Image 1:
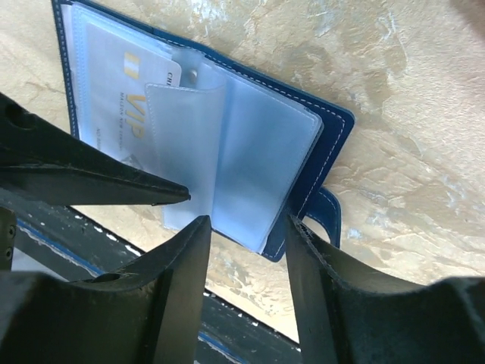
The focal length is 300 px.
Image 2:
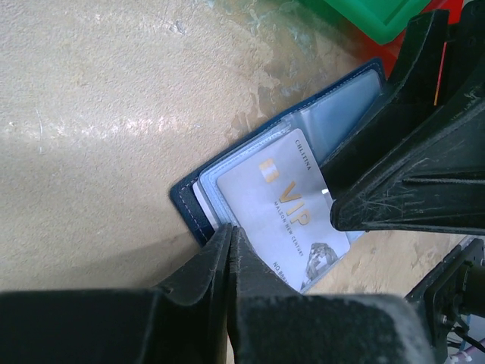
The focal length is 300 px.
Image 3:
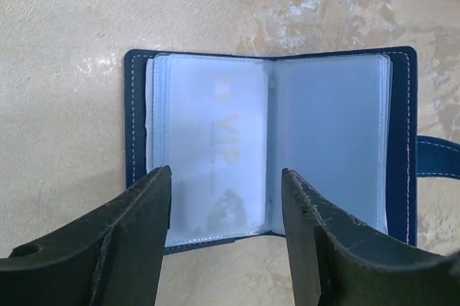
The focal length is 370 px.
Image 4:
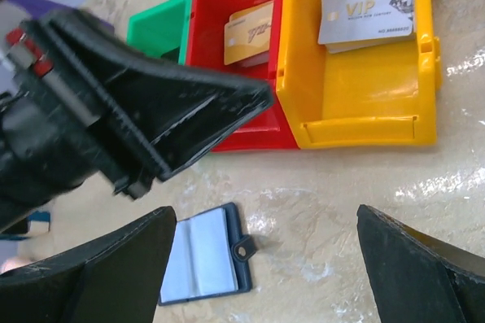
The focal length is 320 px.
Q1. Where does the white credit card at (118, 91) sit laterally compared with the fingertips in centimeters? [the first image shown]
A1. About 6.7 cm to the left.

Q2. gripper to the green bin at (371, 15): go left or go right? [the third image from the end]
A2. My answer: right.

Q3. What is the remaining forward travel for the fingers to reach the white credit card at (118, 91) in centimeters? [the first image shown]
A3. The white credit card at (118, 91): 5.5 cm.

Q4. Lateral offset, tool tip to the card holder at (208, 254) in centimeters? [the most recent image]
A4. Roughly 7.0 cm to the left for the card holder at (208, 254).

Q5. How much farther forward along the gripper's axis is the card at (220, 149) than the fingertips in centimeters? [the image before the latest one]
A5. It's 3.2 cm.

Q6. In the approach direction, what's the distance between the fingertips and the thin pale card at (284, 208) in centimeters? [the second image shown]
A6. Around 1.6 cm forward.

